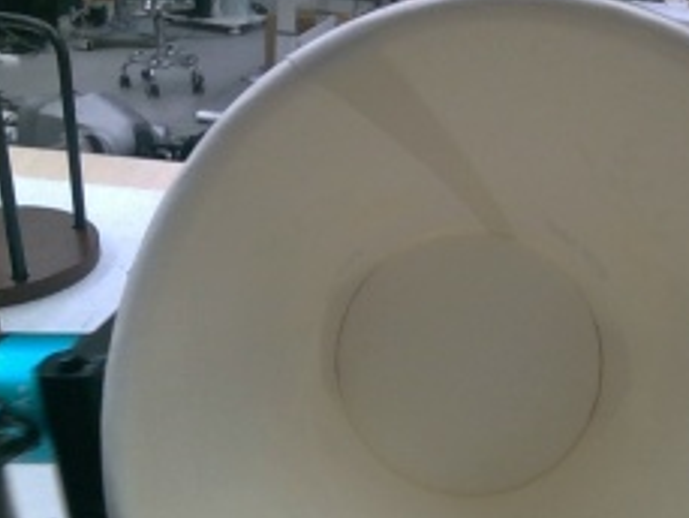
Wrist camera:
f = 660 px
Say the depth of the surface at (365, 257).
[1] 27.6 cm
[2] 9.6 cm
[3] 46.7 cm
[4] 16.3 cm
2

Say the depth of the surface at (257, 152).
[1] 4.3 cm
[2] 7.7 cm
2

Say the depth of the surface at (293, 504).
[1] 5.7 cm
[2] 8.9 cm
2

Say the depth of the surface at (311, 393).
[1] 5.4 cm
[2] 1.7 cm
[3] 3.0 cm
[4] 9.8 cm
4

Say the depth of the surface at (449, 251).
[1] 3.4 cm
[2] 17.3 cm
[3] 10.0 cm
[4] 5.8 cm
3

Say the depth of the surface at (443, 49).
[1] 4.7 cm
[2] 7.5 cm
2

